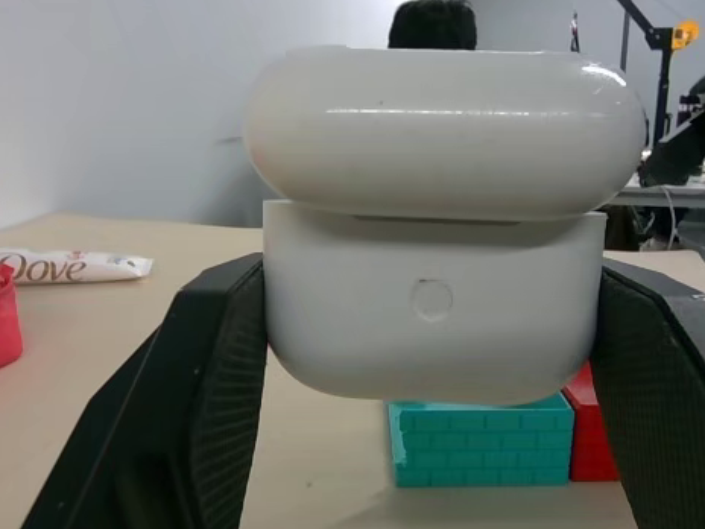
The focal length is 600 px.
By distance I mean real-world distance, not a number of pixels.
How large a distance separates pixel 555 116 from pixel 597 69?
1.1 cm

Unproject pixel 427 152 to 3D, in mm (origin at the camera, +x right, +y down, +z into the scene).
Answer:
(9, -14, 74)

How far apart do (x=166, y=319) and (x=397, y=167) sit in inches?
1.37

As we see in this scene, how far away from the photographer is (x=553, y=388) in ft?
0.285

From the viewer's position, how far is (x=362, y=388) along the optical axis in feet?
0.299

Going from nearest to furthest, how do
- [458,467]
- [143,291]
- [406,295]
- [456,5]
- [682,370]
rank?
[682,370] < [406,295] < [458,467] < [143,291] < [456,5]

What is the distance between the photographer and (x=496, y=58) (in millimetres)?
78

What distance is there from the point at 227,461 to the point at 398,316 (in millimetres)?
30

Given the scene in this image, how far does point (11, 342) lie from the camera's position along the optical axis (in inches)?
14.94

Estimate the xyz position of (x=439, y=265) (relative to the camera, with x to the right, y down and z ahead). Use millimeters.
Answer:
(12, 0, 85)

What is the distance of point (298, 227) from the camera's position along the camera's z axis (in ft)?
0.289

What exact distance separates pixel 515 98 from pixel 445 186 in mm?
14

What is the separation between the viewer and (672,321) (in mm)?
72

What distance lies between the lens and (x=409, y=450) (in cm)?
25.1

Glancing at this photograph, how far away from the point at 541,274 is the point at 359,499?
197 mm

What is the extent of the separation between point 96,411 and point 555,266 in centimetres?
6.1

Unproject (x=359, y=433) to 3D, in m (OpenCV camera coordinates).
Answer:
(0.003, 0.085, 0.303)

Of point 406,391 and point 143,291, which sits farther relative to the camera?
point 143,291

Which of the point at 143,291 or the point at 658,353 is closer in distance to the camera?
the point at 658,353

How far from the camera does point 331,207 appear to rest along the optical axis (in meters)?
0.082

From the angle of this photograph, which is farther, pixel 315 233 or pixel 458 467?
pixel 458 467

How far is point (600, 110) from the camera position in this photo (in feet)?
0.240

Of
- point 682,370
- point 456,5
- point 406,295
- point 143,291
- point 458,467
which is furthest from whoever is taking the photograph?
point 456,5
